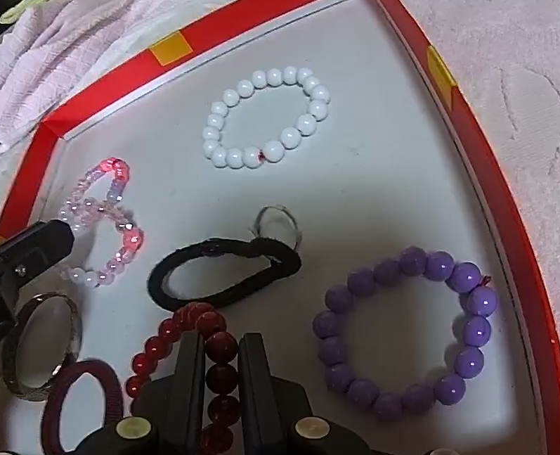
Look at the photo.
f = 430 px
**Question:** Looking at this photo, is the point at x=336, y=401 or the point at x=516, y=46 farther from where the picture was taken?
**Answer:** Probably the point at x=516, y=46.

**Question:** Is the point at x=475, y=359 nearer the camera than the point at x=356, y=39, or is it the reverse?
**Answer:** That's the point at x=475, y=359.

**Question:** From the camera's point of view, is the point at x=337, y=188 more than 40 centimeters away?
**Answer:** No

**Question:** What distance separates the point at x=511, y=340 from the camera?
**Answer:** About 11.3 centimeters from the camera.

**Question:** Distance of the point at x=452, y=276 from the lens?
**Answer:** The camera is 12.8 centimeters from the point at x=452, y=276.

**Question:** How far is the point at x=336, y=401 located from the point at x=516, y=46?
**Answer:** Just about 17.8 centimeters.

